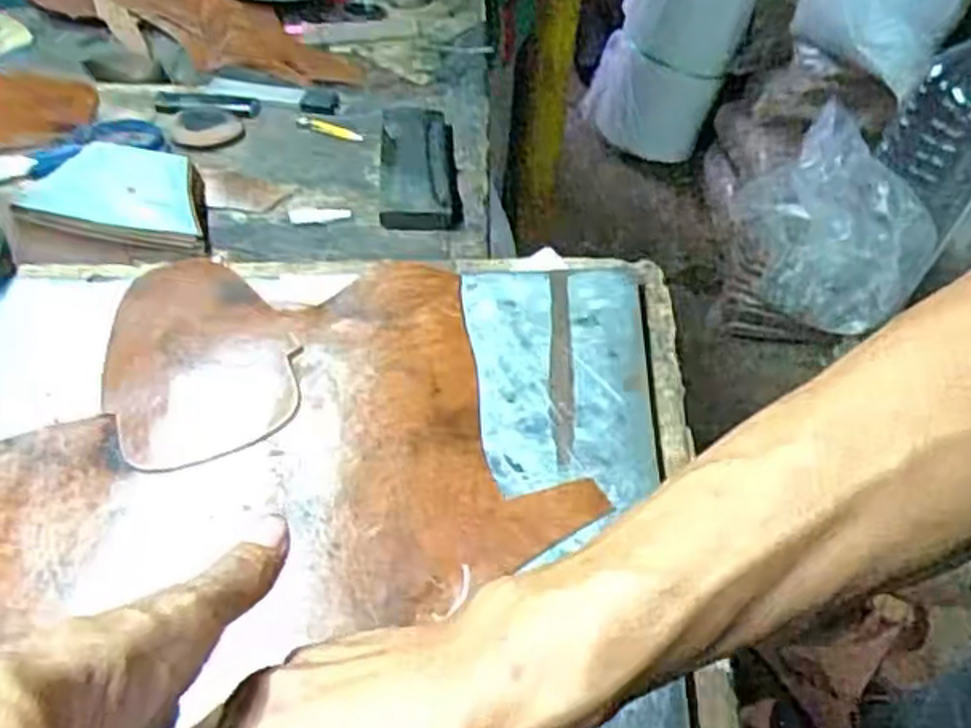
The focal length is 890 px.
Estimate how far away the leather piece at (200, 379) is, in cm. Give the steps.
Opposite edges: (198, 259), (198, 467)
Physical span ≈ 11.7 cm
Apparent span = 467 - 259 = 208 px
Depth = focal length × physical span / apparent span = 890 × 11.7 / 208 = 50.1 cm
